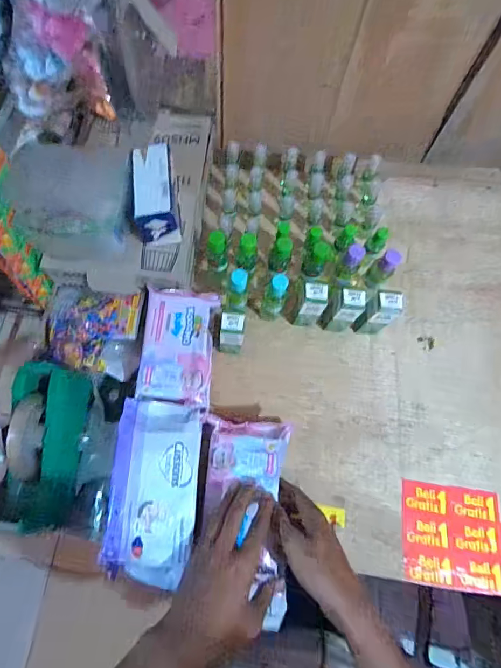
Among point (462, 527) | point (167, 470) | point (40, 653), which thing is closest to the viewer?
point (167, 470)

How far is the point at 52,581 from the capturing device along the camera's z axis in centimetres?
119.9

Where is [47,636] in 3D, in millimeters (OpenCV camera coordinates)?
(-569, 830, 1169)

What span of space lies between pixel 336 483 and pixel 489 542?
0.193 metres

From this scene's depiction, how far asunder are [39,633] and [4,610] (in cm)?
11.5

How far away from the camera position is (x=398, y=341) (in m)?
0.655

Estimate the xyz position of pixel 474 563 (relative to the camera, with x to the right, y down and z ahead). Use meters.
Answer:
(0.268, 0.277, 0.575)

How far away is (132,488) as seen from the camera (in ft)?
1.532

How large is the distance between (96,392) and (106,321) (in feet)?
0.334

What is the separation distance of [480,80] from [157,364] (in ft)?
2.158

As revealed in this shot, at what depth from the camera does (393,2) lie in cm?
55.6

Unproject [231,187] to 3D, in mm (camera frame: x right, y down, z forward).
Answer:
(-33, -235, 649)

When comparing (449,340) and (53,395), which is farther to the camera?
(449,340)

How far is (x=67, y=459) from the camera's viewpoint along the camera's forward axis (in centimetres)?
54.0

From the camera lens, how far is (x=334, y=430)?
60.9cm

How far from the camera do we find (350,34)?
1.953ft

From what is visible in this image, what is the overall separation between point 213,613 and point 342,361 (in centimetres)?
35.7

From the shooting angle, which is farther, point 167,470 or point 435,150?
point 435,150

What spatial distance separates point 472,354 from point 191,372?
415 mm

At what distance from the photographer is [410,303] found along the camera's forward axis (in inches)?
26.85

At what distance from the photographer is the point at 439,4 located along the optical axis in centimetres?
56.0

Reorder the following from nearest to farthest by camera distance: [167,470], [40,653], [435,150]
[167,470] < [435,150] < [40,653]

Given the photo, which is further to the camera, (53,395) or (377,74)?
(377,74)
